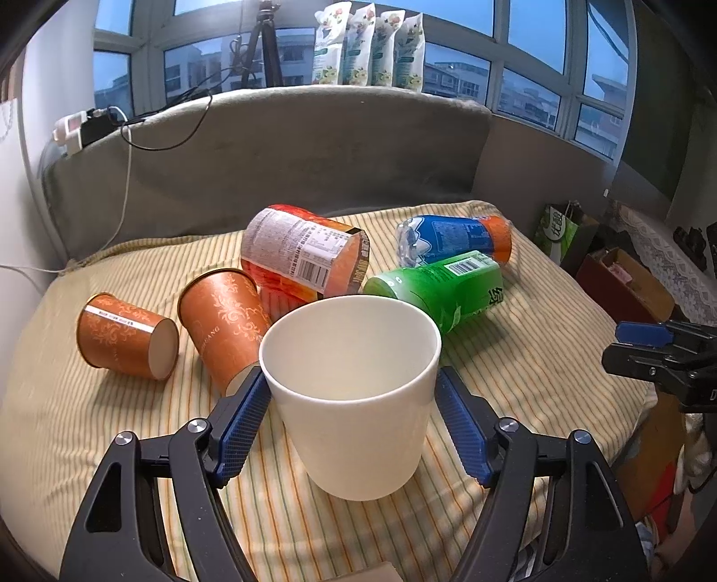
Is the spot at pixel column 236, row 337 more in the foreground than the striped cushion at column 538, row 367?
yes
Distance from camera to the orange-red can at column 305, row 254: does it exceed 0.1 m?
yes
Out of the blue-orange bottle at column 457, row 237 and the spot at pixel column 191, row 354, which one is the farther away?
blue-orange bottle at column 457, row 237
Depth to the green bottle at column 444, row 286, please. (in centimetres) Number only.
19.7
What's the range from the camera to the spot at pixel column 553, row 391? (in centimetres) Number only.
18.7
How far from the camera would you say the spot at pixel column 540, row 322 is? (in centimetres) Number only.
24.7
